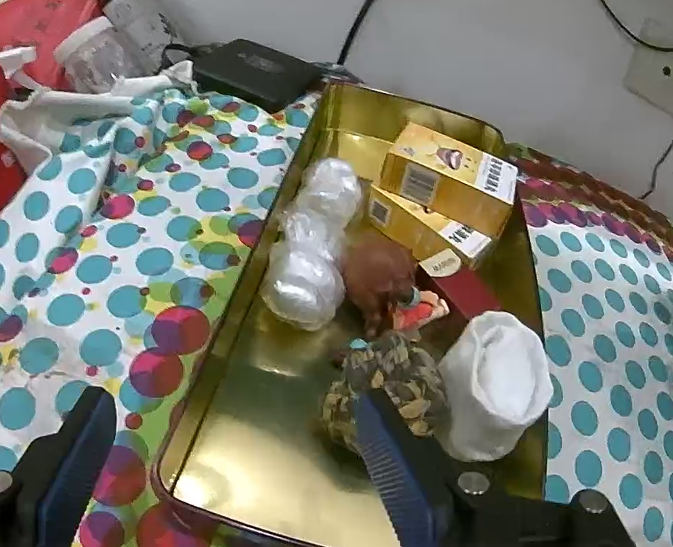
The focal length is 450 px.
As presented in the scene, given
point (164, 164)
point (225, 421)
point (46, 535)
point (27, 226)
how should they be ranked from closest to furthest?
point (46, 535) < point (225, 421) < point (27, 226) < point (164, 164)

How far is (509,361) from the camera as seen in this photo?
0.604ft

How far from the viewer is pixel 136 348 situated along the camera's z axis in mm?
219

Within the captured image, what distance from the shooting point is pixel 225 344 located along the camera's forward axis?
200 mm

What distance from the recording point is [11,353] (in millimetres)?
196

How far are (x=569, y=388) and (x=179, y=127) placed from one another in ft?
1.257

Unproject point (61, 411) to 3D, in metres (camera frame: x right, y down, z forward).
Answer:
(-0.136, 0.072, 0.185)

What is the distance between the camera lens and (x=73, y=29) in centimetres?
36.7

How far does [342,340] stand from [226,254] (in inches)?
3.67

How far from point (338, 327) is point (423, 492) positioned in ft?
0.573

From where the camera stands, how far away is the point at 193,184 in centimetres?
31.6

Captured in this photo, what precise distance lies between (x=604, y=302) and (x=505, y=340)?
0.638 ft

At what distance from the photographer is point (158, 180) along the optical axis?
311 millimetres

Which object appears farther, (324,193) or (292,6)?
(292,6)

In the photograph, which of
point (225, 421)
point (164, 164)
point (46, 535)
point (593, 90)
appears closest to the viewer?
point (46, 535)

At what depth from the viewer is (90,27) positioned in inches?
12.92

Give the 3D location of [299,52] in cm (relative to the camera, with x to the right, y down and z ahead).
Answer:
(-3.1, -25.0, 45.7)

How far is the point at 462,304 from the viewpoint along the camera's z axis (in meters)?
0.237

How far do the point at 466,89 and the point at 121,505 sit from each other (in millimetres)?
474

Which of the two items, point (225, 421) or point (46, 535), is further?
point (225, 421)

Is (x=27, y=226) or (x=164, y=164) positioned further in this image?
(x=164, y=164)

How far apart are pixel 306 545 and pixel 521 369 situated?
115mm

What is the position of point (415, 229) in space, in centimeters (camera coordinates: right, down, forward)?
(5.1, -2.8, 28.0)
